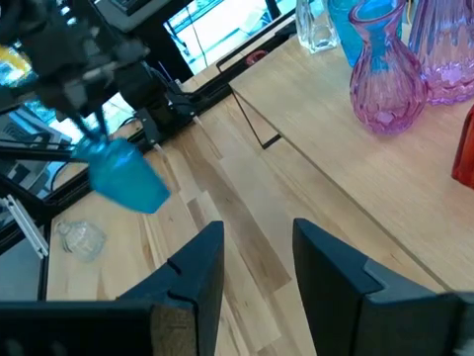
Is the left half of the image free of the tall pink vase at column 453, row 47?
Yes.
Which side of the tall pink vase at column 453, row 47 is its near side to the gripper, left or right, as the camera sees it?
Left.
